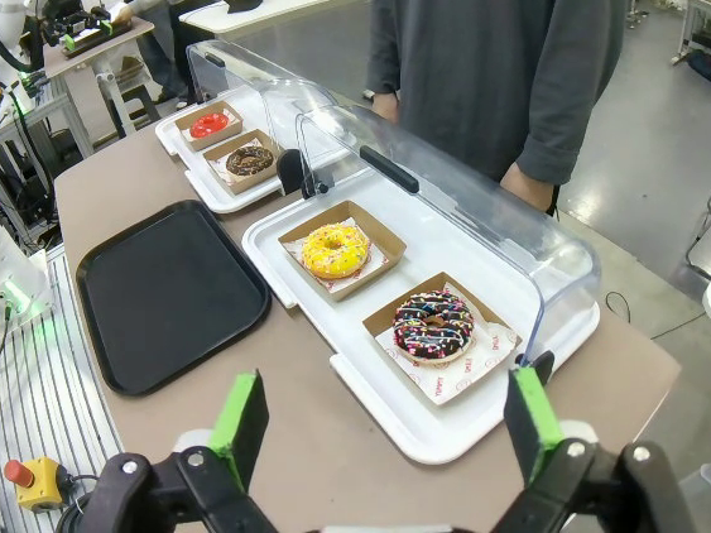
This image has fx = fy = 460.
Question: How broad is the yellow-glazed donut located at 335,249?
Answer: 9.0 cm

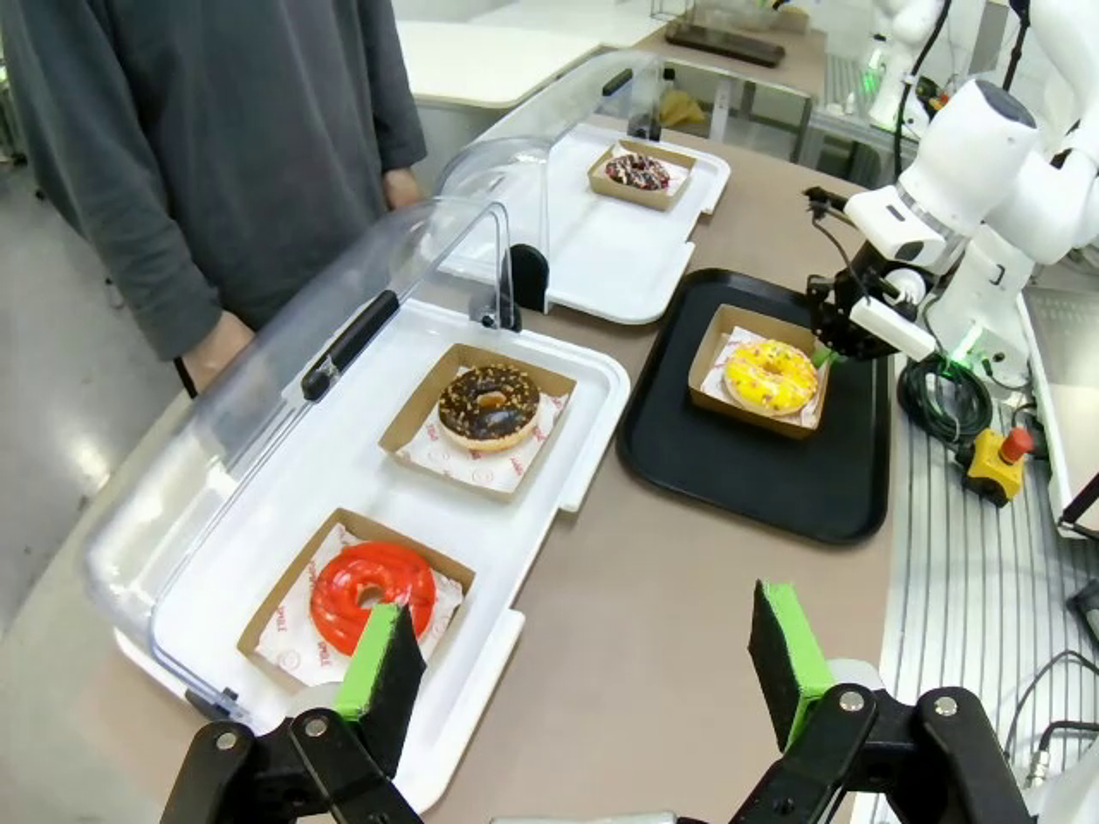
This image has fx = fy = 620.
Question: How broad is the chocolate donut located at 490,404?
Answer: 9.0 cm

